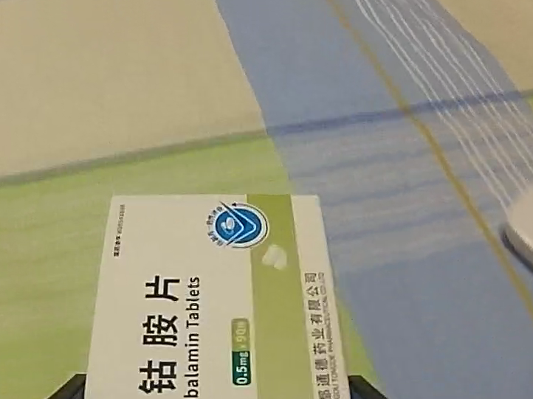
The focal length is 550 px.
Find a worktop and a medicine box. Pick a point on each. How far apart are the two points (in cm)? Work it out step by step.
Worktop: pixel (100, 91), depth: about 25.2 cm
Medicine box: pixel (224, 327), depth: about 14.7 cm
Difference in the image plane: about 11.3 cm
Depth difference = 25.2 - 14.7 = 10.5 cm
Distance = sqrt(difference in the image plane^2 + depth difference^2) = sqrt(11.3^2 + 10.5^2) = 15.4 cm
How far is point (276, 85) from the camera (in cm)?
25.2
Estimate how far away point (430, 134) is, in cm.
23.3
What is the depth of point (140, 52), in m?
0.269
